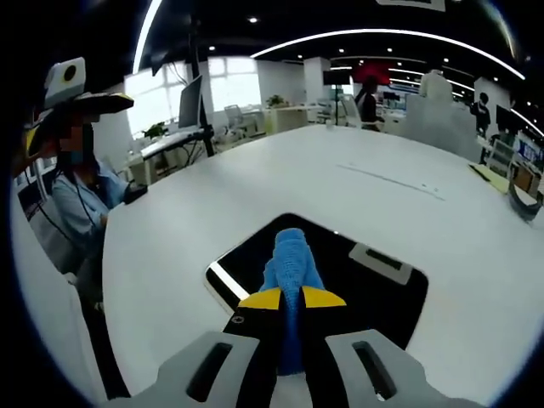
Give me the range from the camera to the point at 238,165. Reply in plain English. Estimated at 509 mm.
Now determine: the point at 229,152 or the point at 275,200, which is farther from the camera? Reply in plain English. That's the point at 229,152.
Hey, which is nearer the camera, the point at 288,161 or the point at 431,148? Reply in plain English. The point at 288,161 is closer to the camera.
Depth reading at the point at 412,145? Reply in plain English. Maybe 616 mm.
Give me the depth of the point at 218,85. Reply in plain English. The point at 218,85 sits about 3925 mm away.
